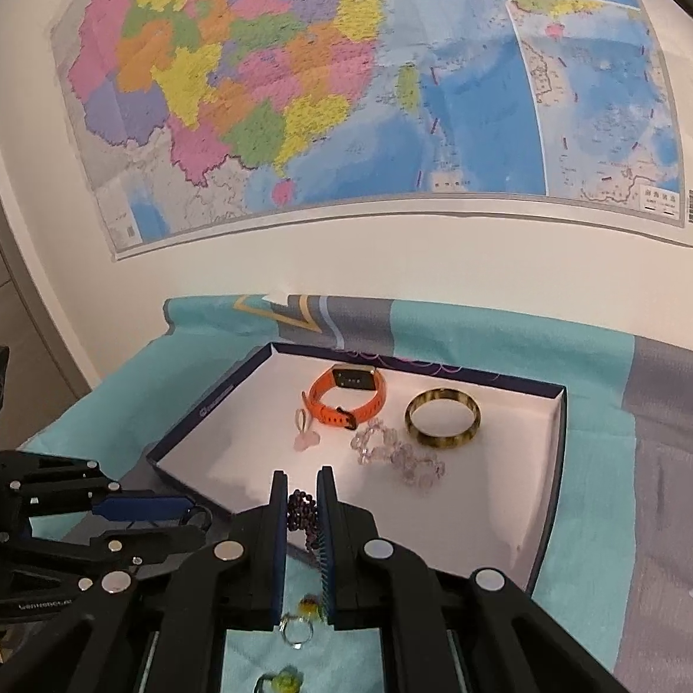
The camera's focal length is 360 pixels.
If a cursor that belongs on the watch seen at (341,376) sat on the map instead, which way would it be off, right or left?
left
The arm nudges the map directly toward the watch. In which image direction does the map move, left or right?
right
